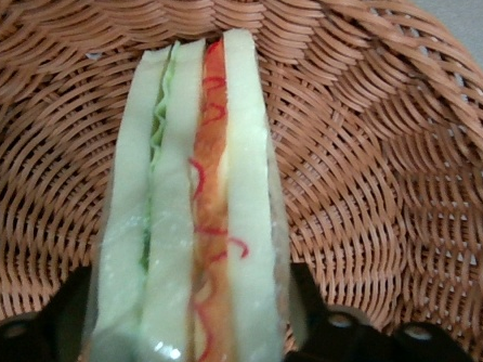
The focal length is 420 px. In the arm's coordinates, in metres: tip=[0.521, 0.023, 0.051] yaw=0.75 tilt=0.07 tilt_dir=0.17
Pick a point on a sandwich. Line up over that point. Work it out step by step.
Sandwich: pixel (194, 236)
Spot straight below the gripper: (218, 231)
Error right in the image ≈ -0.005 m
Error up in the image ≈ 0.034 m
Image right, in the arm's axes = (cos(yaw), sin(yaw)) = (cos(0.75), sin(0.75)) = (0.732, 0.682)
Image up, in the arm's axes = (-sin(yaw), cos(yaw)) = (-0.682, 0.732)
Move = error right × image right + error up × image up = -0.005 × (0.732, 0.682) + 0.034 × (-0.682, 0.732) = (-0.027, 0.021) m
Goal = tip + move = (0.521, 0.023) + (-0.027, 0.021) = (0.494, 0.044) m
Distance to move = √((-0.027)² + 0.021²) = 0.034 m
Lined up before the move (within 0.02 m)? 0.034 ≥ 0.02, so no
